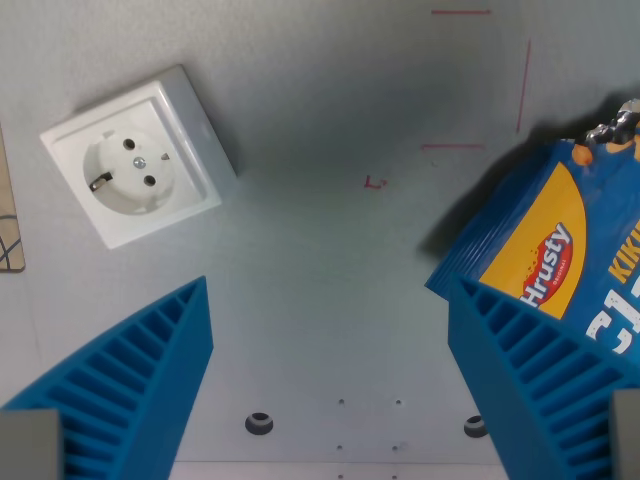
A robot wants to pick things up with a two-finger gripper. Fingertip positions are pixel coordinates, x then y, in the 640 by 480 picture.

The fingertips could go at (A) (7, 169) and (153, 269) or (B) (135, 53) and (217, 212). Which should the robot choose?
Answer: B

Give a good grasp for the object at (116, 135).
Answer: [[73, 89], [213, 210]]

